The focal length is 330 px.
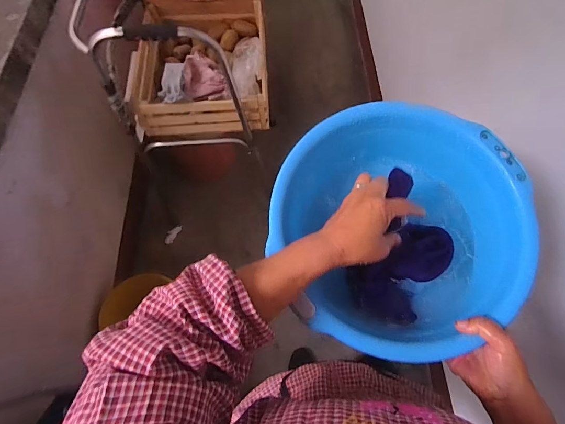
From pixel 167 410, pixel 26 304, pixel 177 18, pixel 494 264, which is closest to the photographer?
pixel 167 410

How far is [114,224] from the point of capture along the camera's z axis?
50.11 inches

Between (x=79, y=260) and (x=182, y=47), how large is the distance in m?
0.76

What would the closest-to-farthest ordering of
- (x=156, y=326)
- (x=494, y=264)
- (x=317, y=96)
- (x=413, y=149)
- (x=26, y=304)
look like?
(x=156, y=326), (x=494, y=264), (x=413, y=149), (x=26, y=304), (x=317, y=96)

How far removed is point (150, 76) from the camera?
1.07m

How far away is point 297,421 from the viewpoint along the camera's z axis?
25.8cm

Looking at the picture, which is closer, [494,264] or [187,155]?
[494,264]

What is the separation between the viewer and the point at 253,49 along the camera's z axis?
98.5 centimetres

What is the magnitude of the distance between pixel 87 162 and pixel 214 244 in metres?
0.64

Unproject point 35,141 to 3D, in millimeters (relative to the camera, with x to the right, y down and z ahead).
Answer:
(-640, -185, 938)

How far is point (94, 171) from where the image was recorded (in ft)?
3.88

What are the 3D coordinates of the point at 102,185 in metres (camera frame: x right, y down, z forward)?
(-0.617, -0.092, 1.218)

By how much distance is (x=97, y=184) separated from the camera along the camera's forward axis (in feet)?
3.91

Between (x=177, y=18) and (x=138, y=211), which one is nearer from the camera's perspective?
(x=177, y=18)

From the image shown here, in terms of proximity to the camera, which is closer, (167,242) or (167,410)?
(167,410)

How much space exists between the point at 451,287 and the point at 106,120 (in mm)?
1242

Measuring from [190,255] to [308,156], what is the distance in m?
1.22

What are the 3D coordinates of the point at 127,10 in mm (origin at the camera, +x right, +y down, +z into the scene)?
(-458, -606, 1046)

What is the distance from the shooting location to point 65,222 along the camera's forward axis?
1.04 meters

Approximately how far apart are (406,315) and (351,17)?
78.28 inches

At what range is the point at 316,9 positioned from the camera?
192.5cm

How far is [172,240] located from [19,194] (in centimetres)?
66.4

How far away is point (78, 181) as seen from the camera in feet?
3.62
